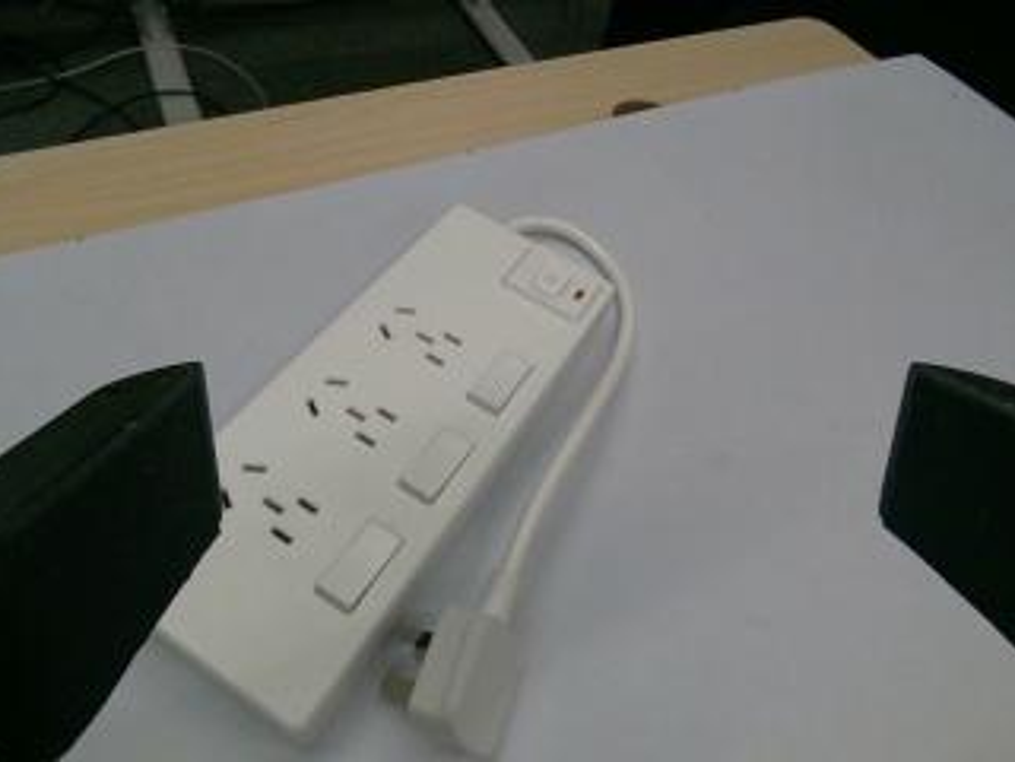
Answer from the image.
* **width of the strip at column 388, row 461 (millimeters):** 86
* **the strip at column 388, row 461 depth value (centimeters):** 24.2
